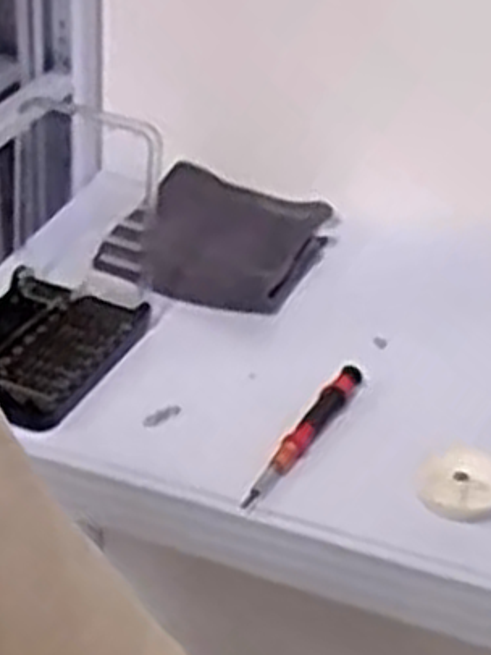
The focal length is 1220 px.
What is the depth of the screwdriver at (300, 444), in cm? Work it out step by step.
Edge pixels: (358, 368), (241, 506)
Real span parallel to the image plane: about 12.2 cm
Apparent span = sqrt((358 - 241)^2 + (506 - 368)^2) = 181 px
Distance = focal length * real span / apparent span = 1220 * 12.2 / 181 = 82.2 cm
